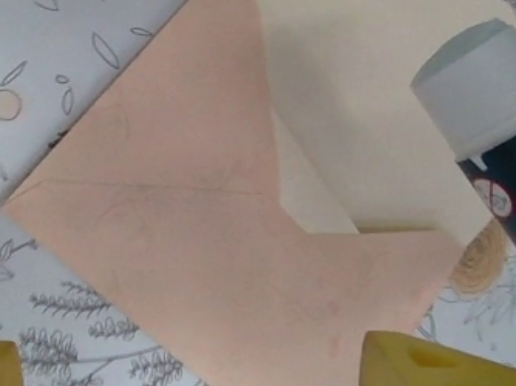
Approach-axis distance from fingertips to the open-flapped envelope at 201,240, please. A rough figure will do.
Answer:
4 inches
